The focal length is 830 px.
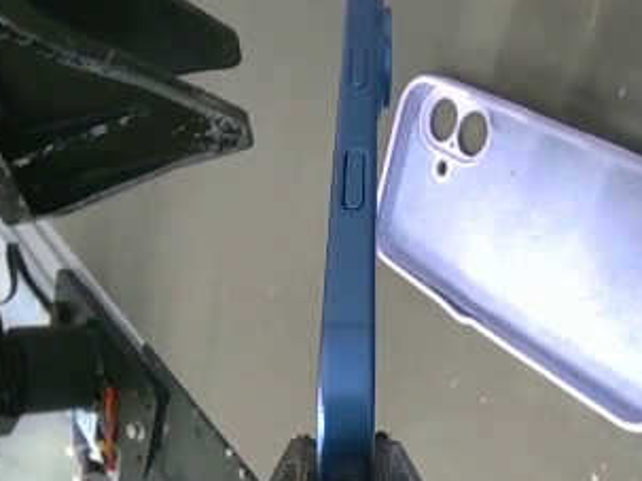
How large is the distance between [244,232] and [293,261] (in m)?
0.05

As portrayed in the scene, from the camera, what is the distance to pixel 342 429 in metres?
0.11

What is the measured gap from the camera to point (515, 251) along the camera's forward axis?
11.42 inches

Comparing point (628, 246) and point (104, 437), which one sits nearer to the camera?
point (628, 246)

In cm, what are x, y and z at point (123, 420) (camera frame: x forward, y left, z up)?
(57.8, 13.7, -12.6)

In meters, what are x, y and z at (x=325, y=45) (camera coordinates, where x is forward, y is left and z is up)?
(0.391, -0.003, 0.087)

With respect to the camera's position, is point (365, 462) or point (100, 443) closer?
point (365, 462)

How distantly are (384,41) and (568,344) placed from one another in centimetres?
13.3

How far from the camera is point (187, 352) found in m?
0.51

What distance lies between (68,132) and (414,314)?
14.8cm

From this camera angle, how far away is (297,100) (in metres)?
0.41

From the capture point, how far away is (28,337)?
0.57m

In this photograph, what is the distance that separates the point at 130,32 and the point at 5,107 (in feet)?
0.24

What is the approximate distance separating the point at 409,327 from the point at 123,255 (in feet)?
1.01

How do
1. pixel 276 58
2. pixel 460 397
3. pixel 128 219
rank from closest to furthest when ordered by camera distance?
pixel 460 397, pixel 276 58, pixel 128 219

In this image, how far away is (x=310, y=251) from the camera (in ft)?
1.32

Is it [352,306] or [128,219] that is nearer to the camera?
[352,306]

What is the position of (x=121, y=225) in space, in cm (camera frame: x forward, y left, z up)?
(59.6, 13.8, 0.9)

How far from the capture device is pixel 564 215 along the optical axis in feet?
0.90

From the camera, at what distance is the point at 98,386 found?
0.59 meters

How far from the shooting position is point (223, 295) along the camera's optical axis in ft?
1.55

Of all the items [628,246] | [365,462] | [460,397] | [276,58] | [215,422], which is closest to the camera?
[365,462]
